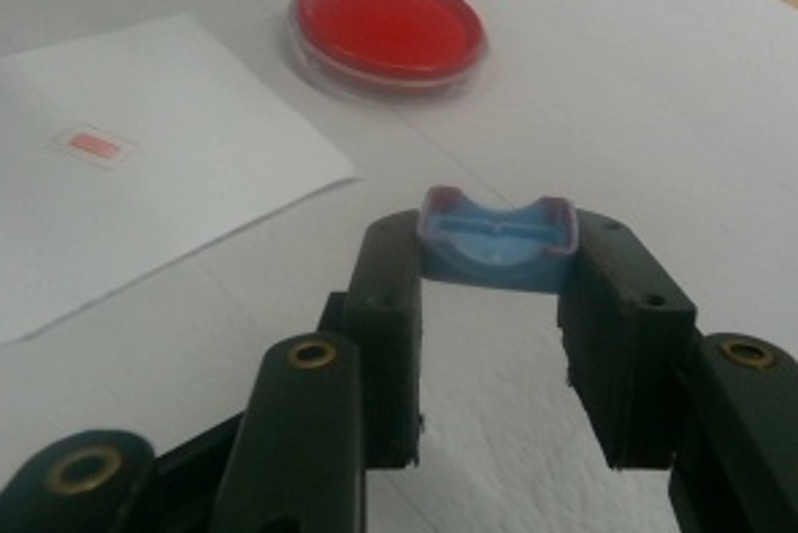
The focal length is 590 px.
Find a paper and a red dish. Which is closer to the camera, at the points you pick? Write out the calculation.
Paper: pixel (71, 158), depth: about 17.4 cm
Red dish: pixel (388, 31), depth: about 23.1 cm
Compare the depths: 17.4 < 23.1
Closer: paper
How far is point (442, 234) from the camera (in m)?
0.08
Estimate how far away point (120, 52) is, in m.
0.21
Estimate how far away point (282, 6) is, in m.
0.25
